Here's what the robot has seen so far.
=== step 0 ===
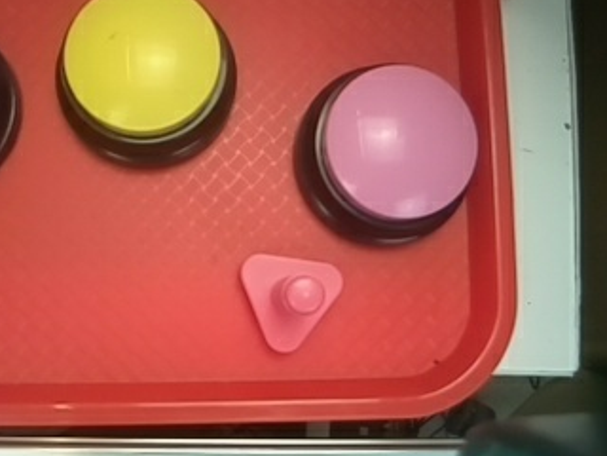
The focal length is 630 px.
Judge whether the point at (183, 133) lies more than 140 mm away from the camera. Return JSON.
{"answer": true}

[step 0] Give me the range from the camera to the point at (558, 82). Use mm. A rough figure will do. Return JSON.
{"answer_mm": 337}

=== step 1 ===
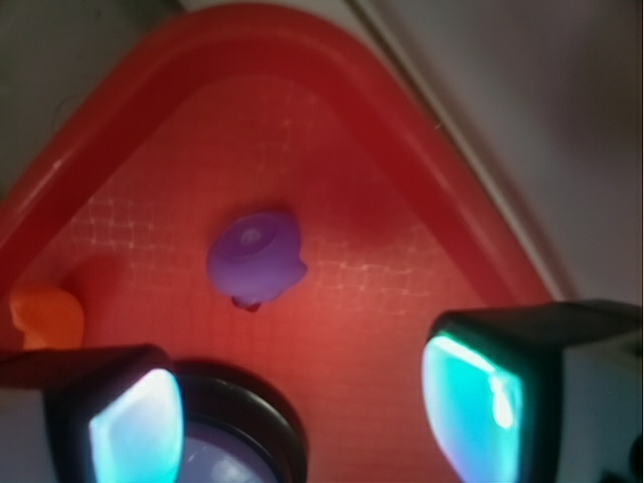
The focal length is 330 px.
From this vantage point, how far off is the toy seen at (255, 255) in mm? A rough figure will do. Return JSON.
{"answer_mm": 101}

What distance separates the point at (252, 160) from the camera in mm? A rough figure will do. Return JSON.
{"answer_mm": 109}

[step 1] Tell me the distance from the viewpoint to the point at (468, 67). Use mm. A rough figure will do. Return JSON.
{"answer_mm": 101}

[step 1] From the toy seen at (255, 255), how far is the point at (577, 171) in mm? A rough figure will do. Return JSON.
{"answer_mm": 111}

